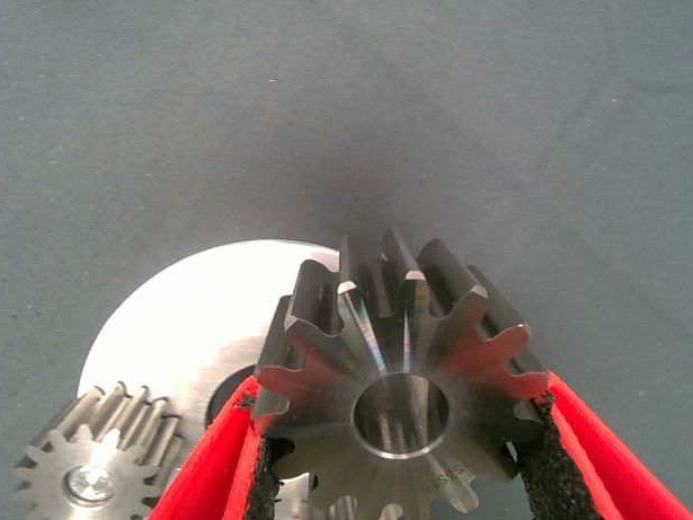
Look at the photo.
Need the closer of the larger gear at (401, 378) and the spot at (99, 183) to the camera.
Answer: the larger gear at (401, 378)
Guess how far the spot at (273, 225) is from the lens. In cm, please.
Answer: around 16 centimetres
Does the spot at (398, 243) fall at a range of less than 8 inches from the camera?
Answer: yes
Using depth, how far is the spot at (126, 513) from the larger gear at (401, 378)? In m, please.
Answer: around 0.12 metres
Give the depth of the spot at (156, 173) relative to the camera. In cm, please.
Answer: around 15 centimetres
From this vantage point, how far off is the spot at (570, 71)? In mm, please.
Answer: around 160 millimetres
